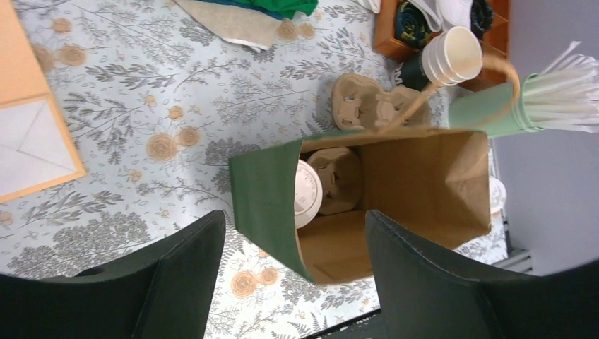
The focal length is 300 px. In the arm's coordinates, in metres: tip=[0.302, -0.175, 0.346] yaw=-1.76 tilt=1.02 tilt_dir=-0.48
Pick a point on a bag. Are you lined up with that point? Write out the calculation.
Bag: pixel (425, 164)
Going straight down, the gripper lands at: (203, 202)
Error right in the image: about 0.234 m
Error up in the image: about 0.050 m
Image right, in the arm's axes = (cos(yaw), sin(yaw)) = (cos(-1.76), sin(-1.76)) = (-0.188, -0.982)
Image up, in the arm's axes = (-sin(yaw), cos(yaw)) = (0.982, -0.188)
Move = error right * image right + error up * image up = 0.234 * (-0.188, -0.982) + 0.050 * (0.982, -0.188) = (0.005, -0.239) m
Goal = tip + move = (0.302, -0.175) + (0.005, -0.239) = (0.307, -0.414) m
Length of the move = sqrt(0.005^2 + (-0.239)^2) = 0.239 m
Lined up (within 0.02 m)? 0.239 >= 0.02, so no
